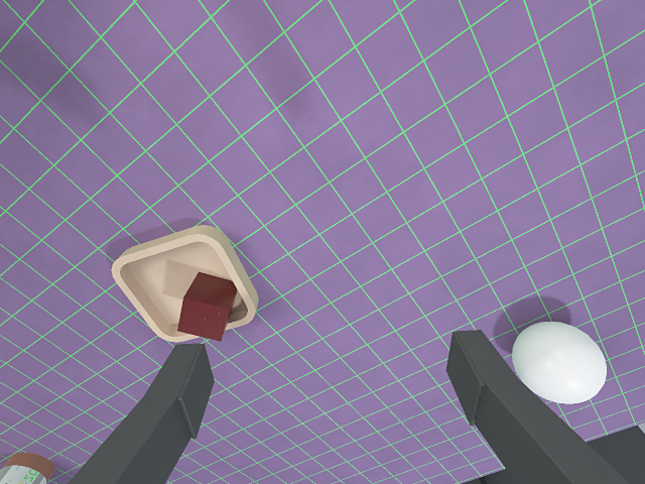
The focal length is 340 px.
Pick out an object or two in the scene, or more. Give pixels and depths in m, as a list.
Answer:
- block (208, 307): 0.257 m
- tray (175, 273): 0.285 m
- ball (558, 362): 0.264 m

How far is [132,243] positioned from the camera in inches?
10.81

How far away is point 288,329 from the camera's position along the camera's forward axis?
318 millimetres

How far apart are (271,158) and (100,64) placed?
120 millimetres

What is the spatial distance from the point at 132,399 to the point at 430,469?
1.219ft

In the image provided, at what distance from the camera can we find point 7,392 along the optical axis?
14.22 inches

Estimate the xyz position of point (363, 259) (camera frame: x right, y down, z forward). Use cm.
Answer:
(3.4, 1.5, 28.2)

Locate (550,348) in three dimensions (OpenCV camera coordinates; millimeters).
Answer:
(184, 86, 270)

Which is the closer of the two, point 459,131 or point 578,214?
point 459,131

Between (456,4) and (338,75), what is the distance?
0.257 ft

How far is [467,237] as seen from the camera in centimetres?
27.2

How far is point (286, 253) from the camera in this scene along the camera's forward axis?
27.9 centimetres

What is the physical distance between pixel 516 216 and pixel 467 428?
268mm

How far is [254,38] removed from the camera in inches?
8.13

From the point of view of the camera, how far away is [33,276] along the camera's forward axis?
29.0 cm

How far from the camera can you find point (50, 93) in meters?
0.221

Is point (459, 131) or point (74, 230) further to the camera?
point (74, 230)

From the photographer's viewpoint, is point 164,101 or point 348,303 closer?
point 164,101
